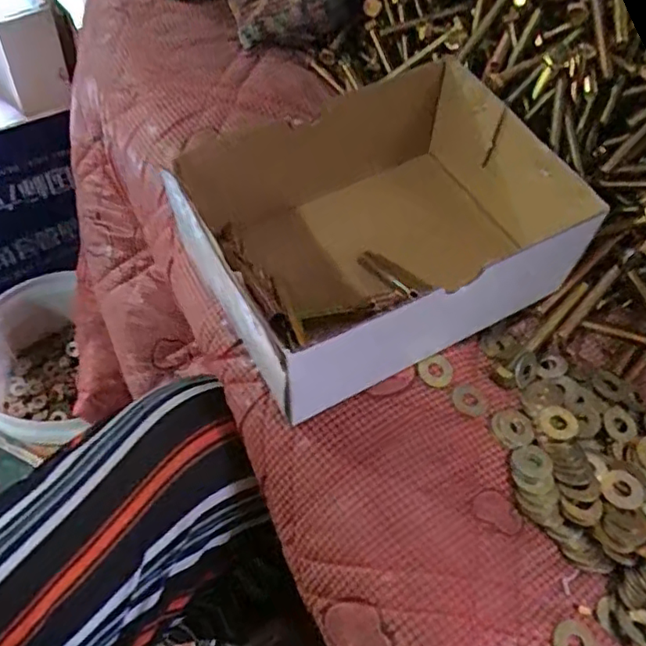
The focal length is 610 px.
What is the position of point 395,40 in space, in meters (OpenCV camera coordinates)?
(0.054, -0.211, 0.457)

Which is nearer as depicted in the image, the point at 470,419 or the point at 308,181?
the point at 470,419

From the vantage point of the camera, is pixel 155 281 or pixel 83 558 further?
pixel 155 281

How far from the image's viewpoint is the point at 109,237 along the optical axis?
588mm

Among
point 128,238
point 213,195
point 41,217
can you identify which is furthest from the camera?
point 41,217

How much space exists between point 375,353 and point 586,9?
251 millimetres

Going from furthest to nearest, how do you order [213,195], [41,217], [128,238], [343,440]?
[41,217], [128,238], [213,195], [343,440]

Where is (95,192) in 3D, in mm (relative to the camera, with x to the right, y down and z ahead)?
(-218, -124, 585)

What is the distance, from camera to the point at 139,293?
59.1 centimetres

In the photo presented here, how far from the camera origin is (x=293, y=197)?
0.378 meters

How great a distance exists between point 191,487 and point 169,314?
28.8 cm

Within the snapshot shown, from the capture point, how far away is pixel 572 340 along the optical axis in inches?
14.07

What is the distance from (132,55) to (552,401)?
38.5cm

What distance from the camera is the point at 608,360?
1.171ft

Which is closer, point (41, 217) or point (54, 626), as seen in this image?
point (54, 626)

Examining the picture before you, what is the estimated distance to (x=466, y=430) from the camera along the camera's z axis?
310 mm

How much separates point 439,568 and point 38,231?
74.4 centimetres

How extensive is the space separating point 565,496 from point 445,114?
23.4cm

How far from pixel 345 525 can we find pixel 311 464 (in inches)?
1.30

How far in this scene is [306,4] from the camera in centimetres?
45.0

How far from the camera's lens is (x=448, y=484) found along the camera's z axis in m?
0.291

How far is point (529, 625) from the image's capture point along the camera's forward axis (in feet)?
0.844

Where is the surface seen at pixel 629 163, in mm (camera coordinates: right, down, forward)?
(190, -99, 379)
